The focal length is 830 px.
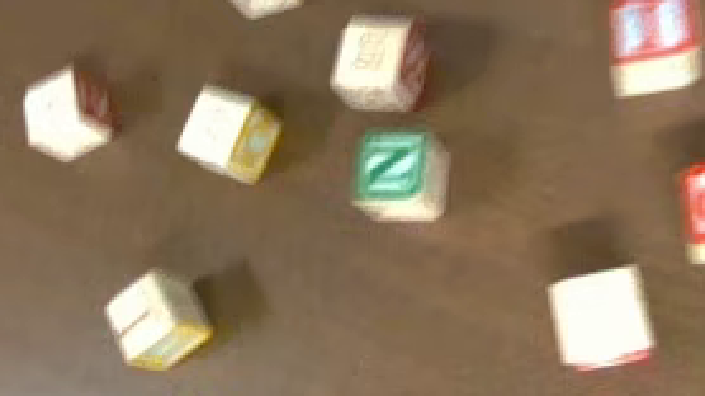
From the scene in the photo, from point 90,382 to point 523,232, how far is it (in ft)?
0.74

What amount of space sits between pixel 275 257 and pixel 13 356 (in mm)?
156

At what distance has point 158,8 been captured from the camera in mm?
474

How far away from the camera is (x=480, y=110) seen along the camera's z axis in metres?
0.38

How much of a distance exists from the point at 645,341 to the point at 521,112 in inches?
4.84

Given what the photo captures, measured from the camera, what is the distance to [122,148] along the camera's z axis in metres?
0.45

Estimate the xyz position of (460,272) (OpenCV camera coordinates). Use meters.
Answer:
(0.048, 0.033, 0.357)

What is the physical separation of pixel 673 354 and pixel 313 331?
0.15m

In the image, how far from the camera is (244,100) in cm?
43.0

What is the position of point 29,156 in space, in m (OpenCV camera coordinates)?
(-0.182, -0.024, 0.477)

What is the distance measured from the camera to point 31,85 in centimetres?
49.3

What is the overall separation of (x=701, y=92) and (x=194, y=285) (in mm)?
250

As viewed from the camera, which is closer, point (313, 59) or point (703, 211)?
point (703, 211)

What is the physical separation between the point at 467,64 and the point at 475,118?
28 millimetres

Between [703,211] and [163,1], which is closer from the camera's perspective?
[703,211]

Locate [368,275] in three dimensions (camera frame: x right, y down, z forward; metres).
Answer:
(0.008, 0.035, 0.373)

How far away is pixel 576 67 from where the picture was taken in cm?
36.5

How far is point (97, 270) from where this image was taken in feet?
1.42

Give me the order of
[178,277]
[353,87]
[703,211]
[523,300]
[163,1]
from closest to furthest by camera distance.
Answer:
[703,211]
[523,300]
[353,87]
[178,277]
[163,1]

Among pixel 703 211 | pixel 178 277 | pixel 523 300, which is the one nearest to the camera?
pixel 703 211

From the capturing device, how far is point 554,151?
0.36 meters

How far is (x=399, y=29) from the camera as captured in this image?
0.37m
